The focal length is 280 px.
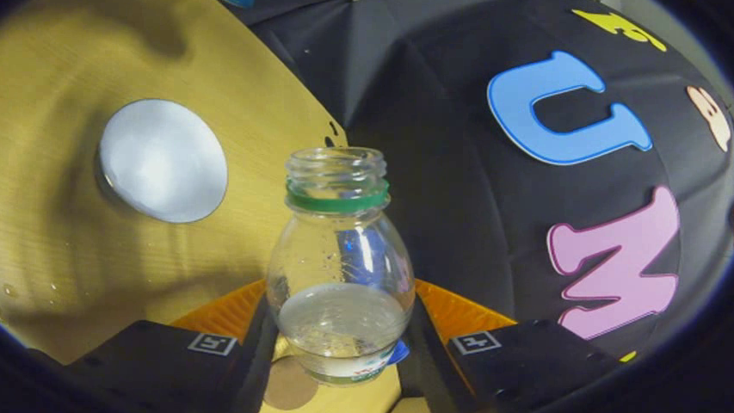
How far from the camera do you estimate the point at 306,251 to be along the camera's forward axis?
9.5cm

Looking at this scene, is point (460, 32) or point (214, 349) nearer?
point (214, 349)

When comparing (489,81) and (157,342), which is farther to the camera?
(489,81)

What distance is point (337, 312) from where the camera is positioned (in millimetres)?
97

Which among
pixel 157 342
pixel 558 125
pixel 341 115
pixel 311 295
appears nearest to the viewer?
pixel 157 342

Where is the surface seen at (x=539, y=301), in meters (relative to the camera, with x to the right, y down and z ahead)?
(0.334, 0.203, 0.438)

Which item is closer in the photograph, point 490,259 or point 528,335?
point 528,335

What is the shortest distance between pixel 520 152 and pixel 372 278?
581 millimetres

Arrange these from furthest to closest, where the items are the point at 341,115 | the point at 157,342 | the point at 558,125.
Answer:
the point at 341,115 > the point at 558,125 > the point at 157,342

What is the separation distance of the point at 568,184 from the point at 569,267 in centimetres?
18.4

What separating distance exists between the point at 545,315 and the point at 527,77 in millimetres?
603

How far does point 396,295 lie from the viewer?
0.338ft

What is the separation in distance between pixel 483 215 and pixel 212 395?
0.587 meters

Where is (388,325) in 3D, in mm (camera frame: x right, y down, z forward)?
(10, 53, 102)

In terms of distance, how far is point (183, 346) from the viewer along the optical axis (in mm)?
64

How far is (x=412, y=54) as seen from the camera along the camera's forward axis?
65.9 centimetres

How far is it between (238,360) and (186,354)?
1.7 centimetres

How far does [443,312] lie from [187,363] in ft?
0.316

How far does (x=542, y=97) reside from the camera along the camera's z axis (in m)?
0.528

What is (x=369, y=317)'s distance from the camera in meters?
0.099

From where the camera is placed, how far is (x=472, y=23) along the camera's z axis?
57.9cm

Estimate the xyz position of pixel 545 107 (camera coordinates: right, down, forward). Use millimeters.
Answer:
(422, -252, 522)

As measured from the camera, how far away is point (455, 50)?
624mm
